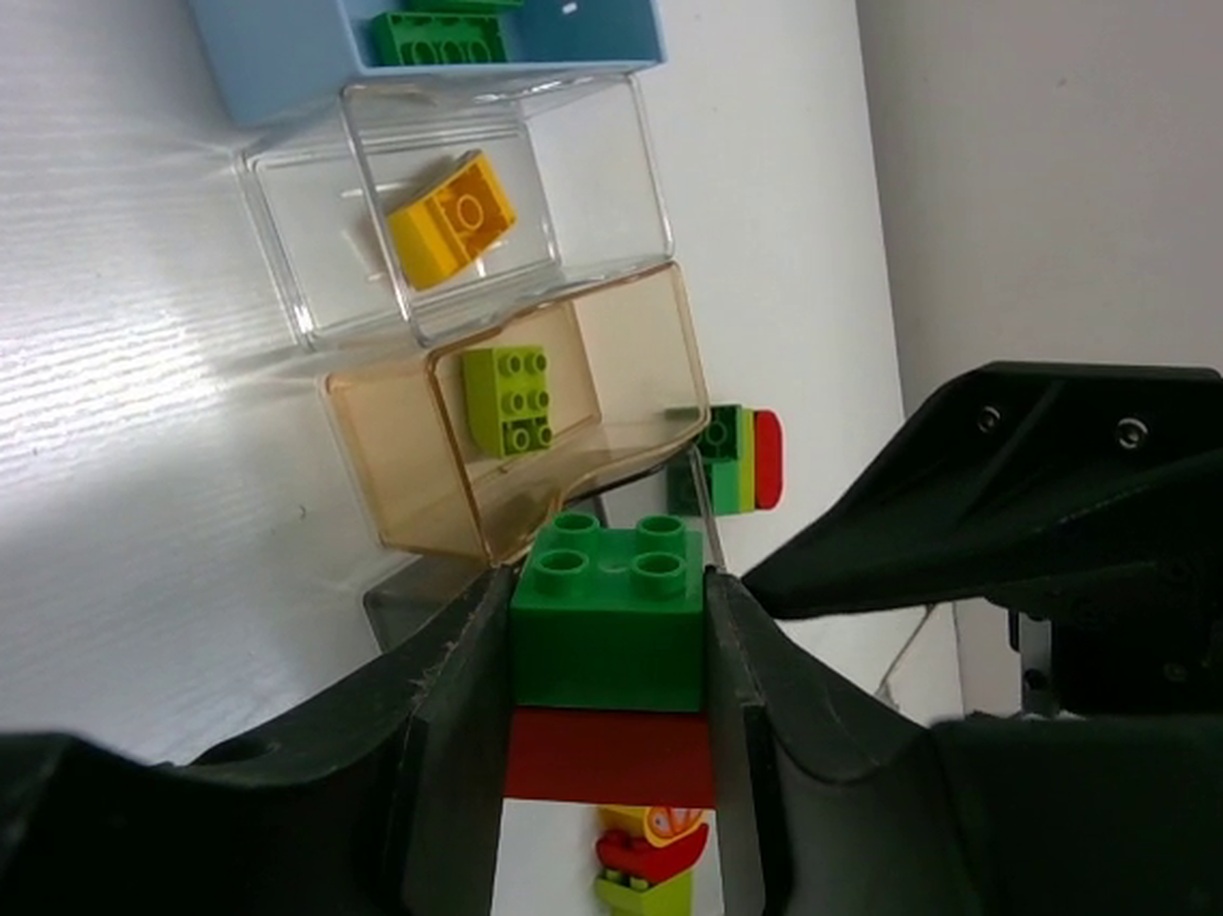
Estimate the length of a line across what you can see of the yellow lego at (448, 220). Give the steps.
Actual size: about 3.2 cm
Edges: (426, 191), (478, 257)
Apparent size = sqrt((478 - 426)^2 + (257 - 191)^2) = 84 px
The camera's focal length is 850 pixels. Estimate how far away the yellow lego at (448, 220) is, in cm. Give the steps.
Depth = focal length * actual size / apparent size = 850 * 3.2 / 84 = 32.4 cm
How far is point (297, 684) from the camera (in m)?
0.305
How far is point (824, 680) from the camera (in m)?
0.093
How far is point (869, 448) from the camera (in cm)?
75.6
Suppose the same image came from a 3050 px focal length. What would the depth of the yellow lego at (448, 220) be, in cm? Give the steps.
Depth = focal length * actual size / apparent size = 3050 * 3.2 / 84 = 116.2 cm
